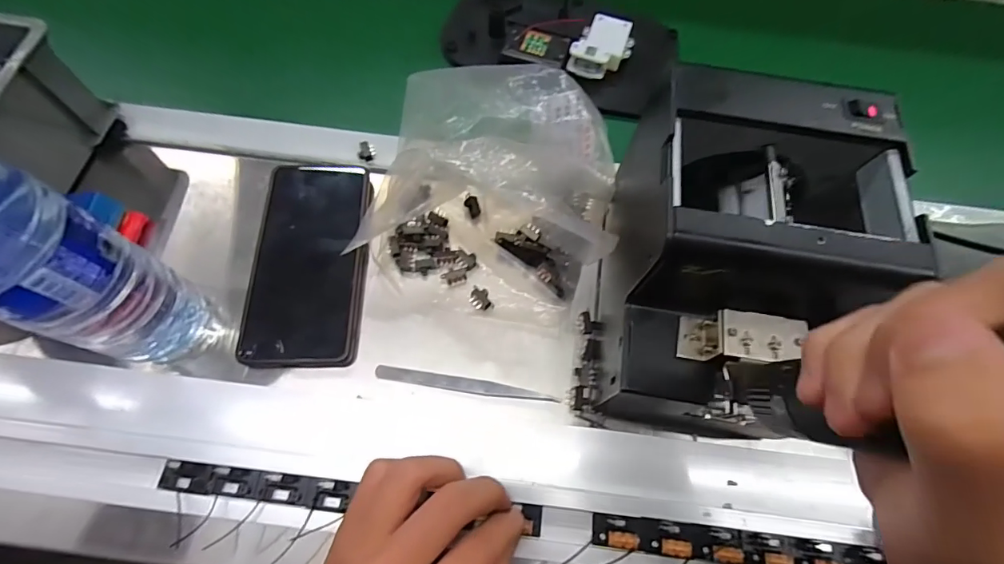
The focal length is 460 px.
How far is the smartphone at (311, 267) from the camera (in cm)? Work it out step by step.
Opposite edges: (318, 167), (292, 368)
Real span across the line of sight ≈ 15.4 cm
Span in the image = sqrt((318 - 292)^2 + (368 - 167)^2) = 203 px
Depth = focal length * real span / span in the image = 460 * 15.4 / 203 = 34.9 cm
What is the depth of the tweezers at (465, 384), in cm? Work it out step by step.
Opposite edges: (374, 371), (554, 398)
Real span across the line of sight ≈ 12.8 cm
Span in the image = sqrt((554 - 374)^2 + (398 - 371)^2) = 182 px
Depth = focal length * real span / span in the image = 460 * 12.8 / 182 = 32.4 cm
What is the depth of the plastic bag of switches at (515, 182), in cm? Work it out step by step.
Opposite edges: (349, 241), (617, 241)
Real span across the line of sight ≈ 19.9 cm
Span in the image = 617 - 349 = 268 px
Depth = focal length * real span / span in the image = 460 * 19.9 / 268 = 34.2 cm
